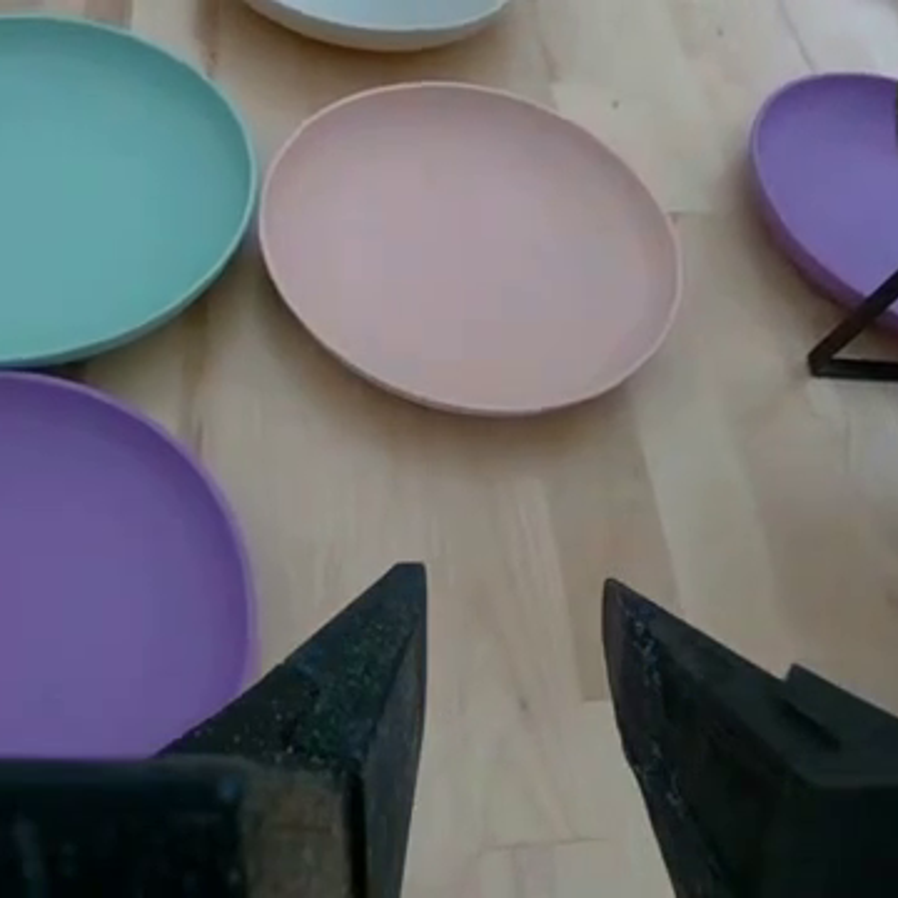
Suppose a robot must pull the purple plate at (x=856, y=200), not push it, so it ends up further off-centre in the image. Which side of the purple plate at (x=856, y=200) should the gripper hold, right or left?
Right.
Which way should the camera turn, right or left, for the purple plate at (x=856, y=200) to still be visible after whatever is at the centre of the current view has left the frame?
Right.
